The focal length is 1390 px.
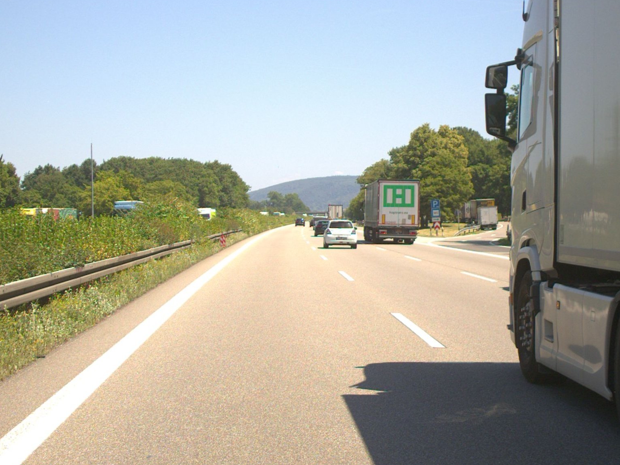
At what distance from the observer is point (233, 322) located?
66.3 feet

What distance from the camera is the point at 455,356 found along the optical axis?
15503 millimetres

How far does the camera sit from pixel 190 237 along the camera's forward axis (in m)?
47.4

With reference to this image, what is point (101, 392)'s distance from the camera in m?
12.1

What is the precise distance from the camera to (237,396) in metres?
11.9

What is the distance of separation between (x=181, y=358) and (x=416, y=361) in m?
2.52

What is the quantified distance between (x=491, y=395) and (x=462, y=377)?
4.23ft

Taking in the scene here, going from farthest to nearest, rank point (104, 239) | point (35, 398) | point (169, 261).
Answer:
point (169, 261) → point (104, 239) → point (35, 398)

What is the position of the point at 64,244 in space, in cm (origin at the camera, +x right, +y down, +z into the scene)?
(-396, 19, 2238)

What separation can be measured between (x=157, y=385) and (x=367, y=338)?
5.26 m

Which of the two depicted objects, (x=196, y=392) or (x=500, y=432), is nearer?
(x=500, y=432)

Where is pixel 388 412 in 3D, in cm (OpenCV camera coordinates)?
(62, 141, 1098)

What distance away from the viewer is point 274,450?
9.10 metres

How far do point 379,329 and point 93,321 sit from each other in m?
3.90

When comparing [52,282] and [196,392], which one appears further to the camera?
[52,282]

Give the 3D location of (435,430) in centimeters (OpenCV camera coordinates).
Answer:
(91, 142, 1007)

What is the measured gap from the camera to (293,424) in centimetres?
1024

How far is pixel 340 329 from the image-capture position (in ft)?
62.0

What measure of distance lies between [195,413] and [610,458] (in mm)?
3303

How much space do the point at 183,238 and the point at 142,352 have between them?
87.5 feet

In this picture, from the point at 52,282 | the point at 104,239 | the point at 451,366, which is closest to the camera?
the point at 451,366

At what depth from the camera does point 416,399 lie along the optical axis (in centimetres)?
1167

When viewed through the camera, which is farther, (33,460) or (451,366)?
(451,366)
